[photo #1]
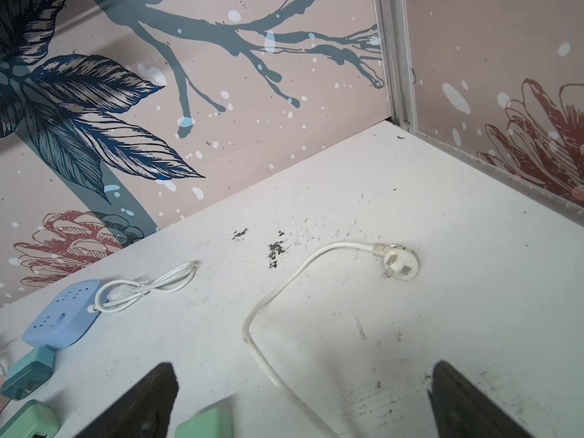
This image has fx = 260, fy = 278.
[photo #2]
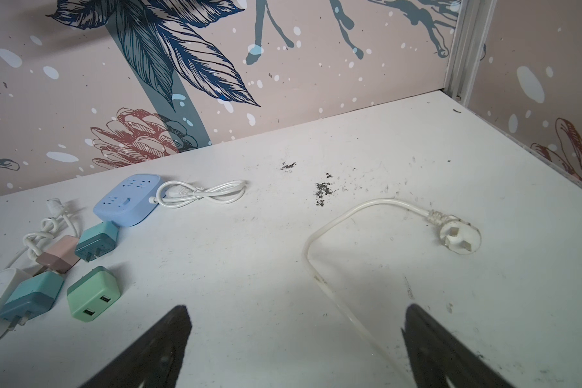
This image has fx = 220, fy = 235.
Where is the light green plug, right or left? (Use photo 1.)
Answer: left
